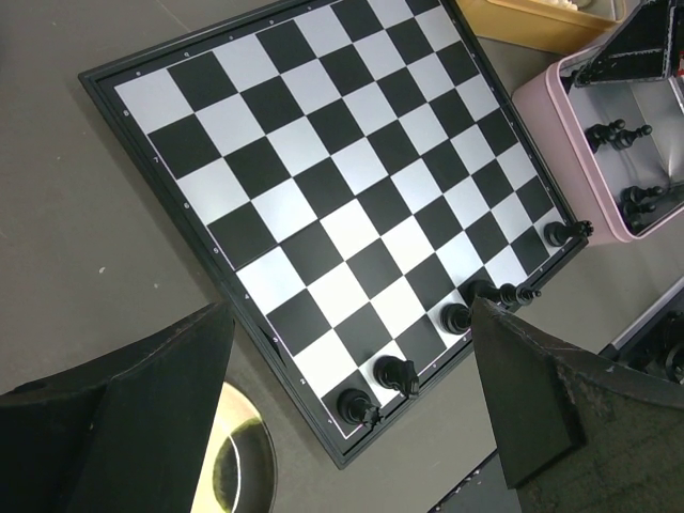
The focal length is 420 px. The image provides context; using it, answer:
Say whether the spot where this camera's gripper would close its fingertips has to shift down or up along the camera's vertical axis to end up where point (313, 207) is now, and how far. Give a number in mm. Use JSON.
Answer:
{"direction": "up", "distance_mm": 55}

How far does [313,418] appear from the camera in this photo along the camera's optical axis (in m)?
0.29

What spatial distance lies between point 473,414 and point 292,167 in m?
0.26

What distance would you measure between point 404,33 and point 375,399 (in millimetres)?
304

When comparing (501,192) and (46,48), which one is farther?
(501,192)

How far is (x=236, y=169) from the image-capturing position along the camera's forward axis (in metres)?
0.29

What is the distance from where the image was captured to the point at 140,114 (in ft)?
0.90

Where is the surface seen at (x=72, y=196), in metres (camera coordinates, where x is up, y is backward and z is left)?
(0.040, -0.271, 0.180)

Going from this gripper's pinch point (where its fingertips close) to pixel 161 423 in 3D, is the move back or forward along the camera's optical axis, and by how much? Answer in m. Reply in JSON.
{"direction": "back", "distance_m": 0.054}

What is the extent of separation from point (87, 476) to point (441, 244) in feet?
1.00

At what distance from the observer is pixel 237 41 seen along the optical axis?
303mm

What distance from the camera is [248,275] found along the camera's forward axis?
28.7 cm

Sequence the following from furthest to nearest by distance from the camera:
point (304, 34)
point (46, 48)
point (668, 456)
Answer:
point (304, 34)
point (46, 48)
point (668, 456)

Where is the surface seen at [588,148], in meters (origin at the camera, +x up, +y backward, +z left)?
(0.098, -0.373, -0.217)

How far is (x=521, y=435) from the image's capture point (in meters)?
0.10

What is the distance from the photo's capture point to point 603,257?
1.457 ft

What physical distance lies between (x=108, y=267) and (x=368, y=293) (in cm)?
18.0

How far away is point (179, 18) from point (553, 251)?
1.223ft

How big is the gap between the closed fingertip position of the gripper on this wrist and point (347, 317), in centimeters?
16.2

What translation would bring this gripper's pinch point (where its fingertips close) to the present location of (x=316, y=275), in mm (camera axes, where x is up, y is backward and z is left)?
(6, -155, 23)

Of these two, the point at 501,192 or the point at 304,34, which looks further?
the point at 501,192

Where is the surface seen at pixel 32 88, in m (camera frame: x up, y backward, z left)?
(0.110, -0.270, 0.206)

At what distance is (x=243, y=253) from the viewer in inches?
11.30

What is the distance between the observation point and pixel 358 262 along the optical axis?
31.7 cm

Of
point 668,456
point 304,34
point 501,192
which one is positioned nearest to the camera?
point 668,456

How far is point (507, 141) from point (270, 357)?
0.28 metres

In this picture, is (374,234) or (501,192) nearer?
(374,234)
